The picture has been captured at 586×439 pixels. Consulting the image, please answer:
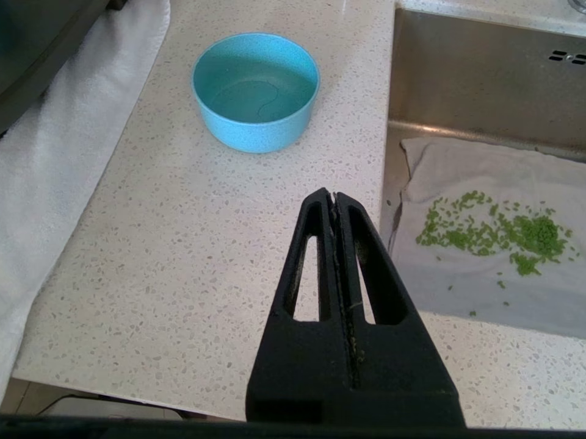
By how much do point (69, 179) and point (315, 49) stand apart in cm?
28.7

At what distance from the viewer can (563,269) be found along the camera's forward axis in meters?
0.553

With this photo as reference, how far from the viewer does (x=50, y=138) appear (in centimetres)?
36.1

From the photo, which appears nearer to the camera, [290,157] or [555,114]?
[290,157]

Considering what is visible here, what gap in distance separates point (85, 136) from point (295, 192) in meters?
0.203

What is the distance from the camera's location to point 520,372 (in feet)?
0.973

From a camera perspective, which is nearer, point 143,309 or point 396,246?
point 143,309

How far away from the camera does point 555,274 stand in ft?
1.799

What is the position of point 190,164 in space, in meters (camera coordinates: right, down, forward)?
(-0.093, -0.050, 0.359)

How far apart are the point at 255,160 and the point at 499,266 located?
0.388 meters

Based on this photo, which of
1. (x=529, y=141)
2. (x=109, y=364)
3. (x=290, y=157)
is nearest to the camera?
(x=109, y=364)

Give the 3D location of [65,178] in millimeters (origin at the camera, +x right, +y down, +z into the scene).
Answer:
(-198, -36, 341)

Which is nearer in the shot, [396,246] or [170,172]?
[170,172]

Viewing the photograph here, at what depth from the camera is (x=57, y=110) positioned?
0.376m

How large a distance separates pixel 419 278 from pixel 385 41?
0.306 metres

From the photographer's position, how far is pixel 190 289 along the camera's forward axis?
12.12 inches

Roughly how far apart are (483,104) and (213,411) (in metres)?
0.574

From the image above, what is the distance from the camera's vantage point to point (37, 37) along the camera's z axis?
305mm

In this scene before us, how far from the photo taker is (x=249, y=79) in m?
0.392

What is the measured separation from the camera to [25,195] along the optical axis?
33.1 cm

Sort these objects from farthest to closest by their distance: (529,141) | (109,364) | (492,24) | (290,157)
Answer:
1. (529,141)
2. (492,24)
3. (290,157)
4. (109,364)

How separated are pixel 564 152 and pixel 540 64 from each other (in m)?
0.190

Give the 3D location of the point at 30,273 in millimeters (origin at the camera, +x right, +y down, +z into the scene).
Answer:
(-206, 42, 306)
